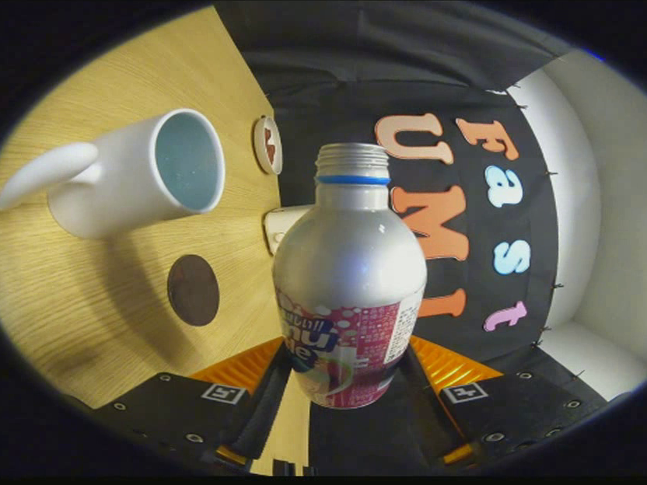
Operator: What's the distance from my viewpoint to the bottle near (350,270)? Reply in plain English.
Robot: From where the picture was taken, the bottle near (350,270) is about 8.6 cm away.
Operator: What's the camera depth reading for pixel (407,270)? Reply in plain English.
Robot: From the lens, pixel (407,270) is about 9.2 cm away.
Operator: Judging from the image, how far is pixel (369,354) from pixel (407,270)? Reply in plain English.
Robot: Pixel (369,354) and pixel (407,270) sit about 4.6 cm from each other.
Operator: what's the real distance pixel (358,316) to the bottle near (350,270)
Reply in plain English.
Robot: Straight-line distance, pixel (358,316) to the bottle near (350,270): 2.1 cm.
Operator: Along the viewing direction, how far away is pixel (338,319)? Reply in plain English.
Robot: In this image, the depth of pixel (338,319) is roughly 9.0 cm.
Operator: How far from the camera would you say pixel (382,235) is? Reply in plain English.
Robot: The range from the camera to pixel (382,235) is 9.2 cm.
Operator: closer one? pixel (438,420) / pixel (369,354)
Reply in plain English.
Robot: Of pixel (438,420) and pixel (369,354), nearest the camera position is pixel (438,420).
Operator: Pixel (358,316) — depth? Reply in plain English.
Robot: Along the camera's viewing axis, pixel (358,316) is 8.9 cm out.
